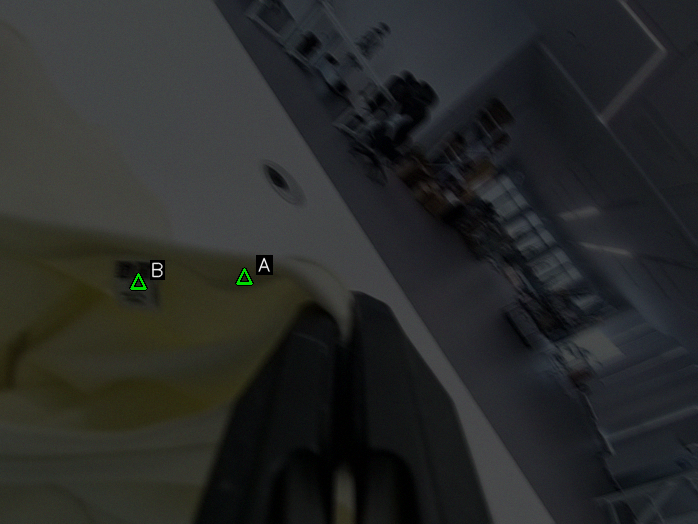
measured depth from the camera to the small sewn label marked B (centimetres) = 10.0
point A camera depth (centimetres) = 8.1
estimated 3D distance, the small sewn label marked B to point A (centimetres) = 4.2
